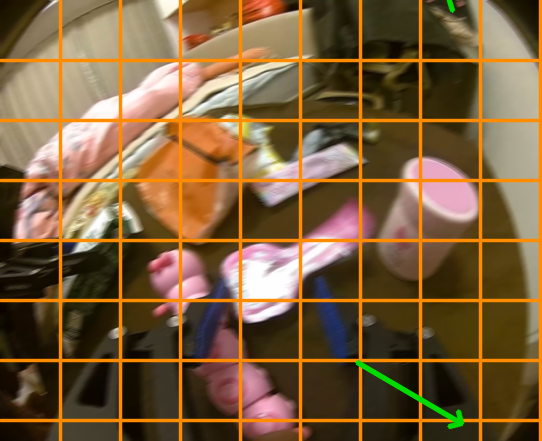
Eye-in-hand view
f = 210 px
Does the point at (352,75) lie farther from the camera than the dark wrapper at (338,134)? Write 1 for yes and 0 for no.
1

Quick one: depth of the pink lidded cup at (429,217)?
About 3.2 in.

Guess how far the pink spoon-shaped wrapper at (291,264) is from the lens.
4.8 in from the camera.

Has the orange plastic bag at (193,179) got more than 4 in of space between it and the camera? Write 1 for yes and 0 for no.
1

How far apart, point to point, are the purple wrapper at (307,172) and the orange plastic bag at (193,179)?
They're about 4.1 in apart.

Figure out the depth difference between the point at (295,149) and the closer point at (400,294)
Roughly 4.3 in.

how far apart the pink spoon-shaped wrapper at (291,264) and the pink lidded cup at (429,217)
My estimate is 3.2 in.

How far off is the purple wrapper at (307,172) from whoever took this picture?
I'd say 7.3 in.

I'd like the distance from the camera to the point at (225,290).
Depth: 4.4 in.

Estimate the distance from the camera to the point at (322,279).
The point at (322,279) sits about 4.4 in away.

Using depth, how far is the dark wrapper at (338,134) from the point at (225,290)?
I'd say 8.2 in.

